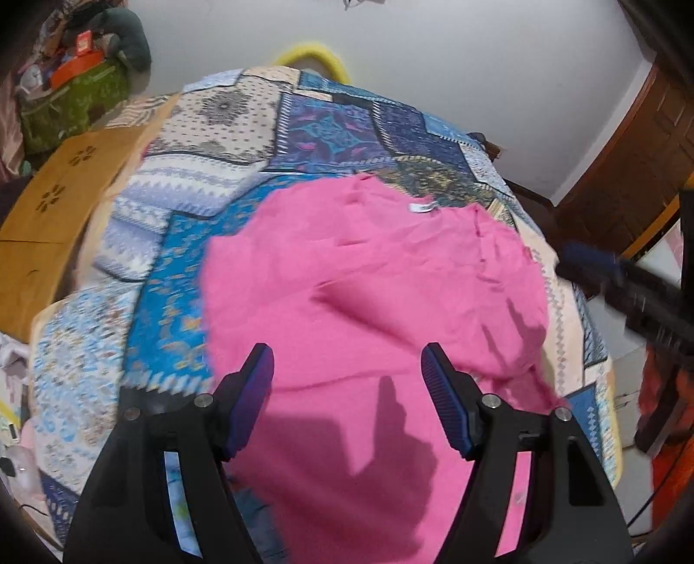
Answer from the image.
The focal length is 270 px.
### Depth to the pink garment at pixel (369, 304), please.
0.187 metres, roughly.

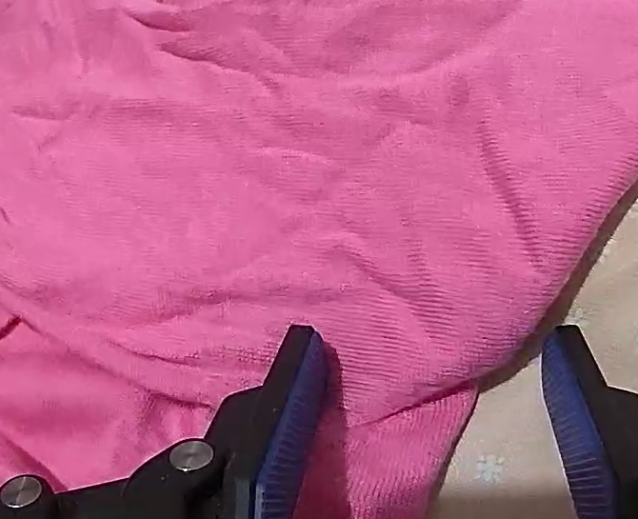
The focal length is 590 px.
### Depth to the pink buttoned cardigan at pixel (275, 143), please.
0.134 metres, roughly.

